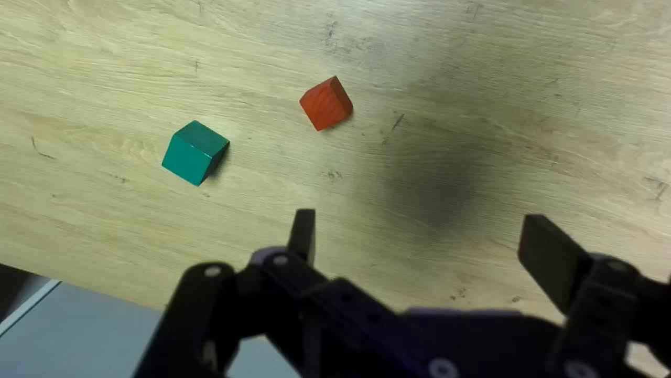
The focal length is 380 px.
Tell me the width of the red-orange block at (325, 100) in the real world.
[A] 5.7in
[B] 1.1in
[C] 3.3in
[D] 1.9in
[D] 1.9in
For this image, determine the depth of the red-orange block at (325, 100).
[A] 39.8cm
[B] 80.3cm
[A] 39.8cm
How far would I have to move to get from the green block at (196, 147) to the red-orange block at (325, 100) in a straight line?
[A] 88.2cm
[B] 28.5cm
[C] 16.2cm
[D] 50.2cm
[C] 16.2cm
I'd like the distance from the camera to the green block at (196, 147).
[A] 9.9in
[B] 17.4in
[B] 17.4in
